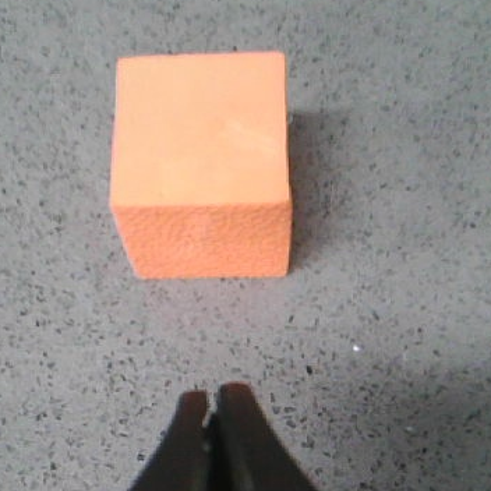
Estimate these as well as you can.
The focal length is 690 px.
the orange block size along longest axis (centimeters) = 8.3
the orange block_width (centimeters) = 5.8
